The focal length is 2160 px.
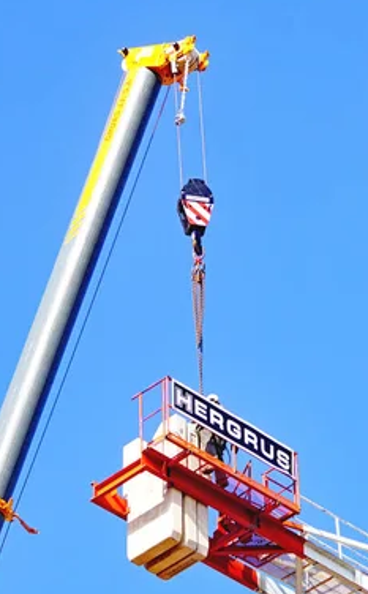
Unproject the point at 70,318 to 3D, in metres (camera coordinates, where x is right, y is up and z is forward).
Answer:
(-2.83, -0.53, 53.78)

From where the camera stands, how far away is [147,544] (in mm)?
53008

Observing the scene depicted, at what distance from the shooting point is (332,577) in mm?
57182

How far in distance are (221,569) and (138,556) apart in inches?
147

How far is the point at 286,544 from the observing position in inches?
2181

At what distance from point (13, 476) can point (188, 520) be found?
16.0 ft

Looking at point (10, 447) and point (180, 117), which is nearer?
point (10, 447)

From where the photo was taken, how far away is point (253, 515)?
54487 millimetres

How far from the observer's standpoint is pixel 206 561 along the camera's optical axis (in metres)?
55.5

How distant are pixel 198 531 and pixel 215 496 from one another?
3.25ft

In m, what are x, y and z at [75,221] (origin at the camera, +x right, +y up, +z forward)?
(-2.86, 1.97, 56.69)

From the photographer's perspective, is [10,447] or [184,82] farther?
[184,82]

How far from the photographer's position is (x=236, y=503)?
54143mm

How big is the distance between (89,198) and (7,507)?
10.1 metres

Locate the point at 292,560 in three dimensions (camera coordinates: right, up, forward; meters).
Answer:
(2.86, -6.91, 56.90)

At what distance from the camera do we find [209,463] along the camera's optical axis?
5360cm

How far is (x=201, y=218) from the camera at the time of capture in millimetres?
59573

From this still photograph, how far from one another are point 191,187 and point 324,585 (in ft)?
37.8

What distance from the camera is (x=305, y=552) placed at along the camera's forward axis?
56.1m

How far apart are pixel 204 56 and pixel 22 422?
15365mm
